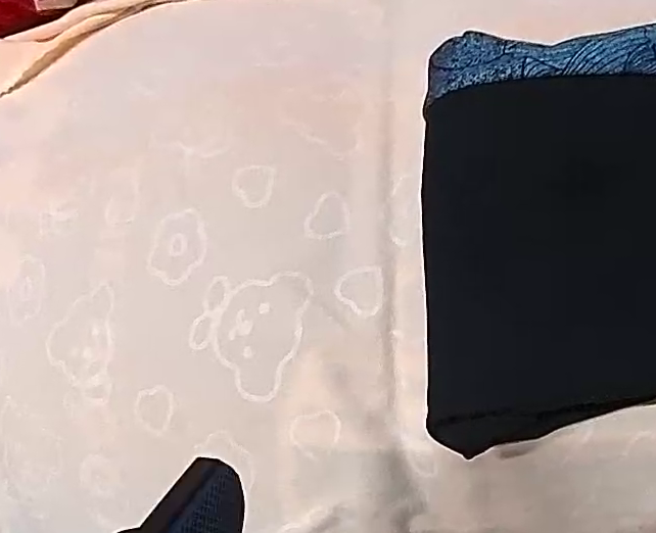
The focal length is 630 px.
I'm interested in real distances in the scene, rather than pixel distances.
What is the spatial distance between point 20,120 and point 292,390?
39.5 cm

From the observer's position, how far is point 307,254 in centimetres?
42.6

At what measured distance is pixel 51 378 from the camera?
1.527 ft

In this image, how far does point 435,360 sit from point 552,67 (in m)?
0.165

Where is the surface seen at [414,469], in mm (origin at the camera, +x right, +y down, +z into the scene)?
(50, 125, 375)

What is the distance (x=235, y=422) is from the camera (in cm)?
41.0

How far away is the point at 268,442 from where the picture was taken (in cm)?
40.1

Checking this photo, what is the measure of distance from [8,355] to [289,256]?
269 millimetres

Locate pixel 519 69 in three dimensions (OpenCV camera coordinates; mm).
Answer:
(97, -105, 310)

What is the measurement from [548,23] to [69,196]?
16.02 inches

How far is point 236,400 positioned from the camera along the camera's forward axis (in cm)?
41.3

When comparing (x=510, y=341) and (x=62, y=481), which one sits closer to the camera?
(x=510, y=341)

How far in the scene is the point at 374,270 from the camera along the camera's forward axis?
1.354 ft

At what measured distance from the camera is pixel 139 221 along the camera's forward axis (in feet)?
1.556

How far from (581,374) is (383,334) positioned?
14.9 centimetres

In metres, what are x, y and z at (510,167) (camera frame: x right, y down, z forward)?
(0.090, -0.050, 0.306)

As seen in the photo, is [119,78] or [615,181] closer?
[615,181]

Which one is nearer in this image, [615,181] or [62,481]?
[615,181]

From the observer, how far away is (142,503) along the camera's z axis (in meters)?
0.419

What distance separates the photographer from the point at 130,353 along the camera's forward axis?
0.446 metres

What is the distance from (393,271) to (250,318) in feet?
0.332
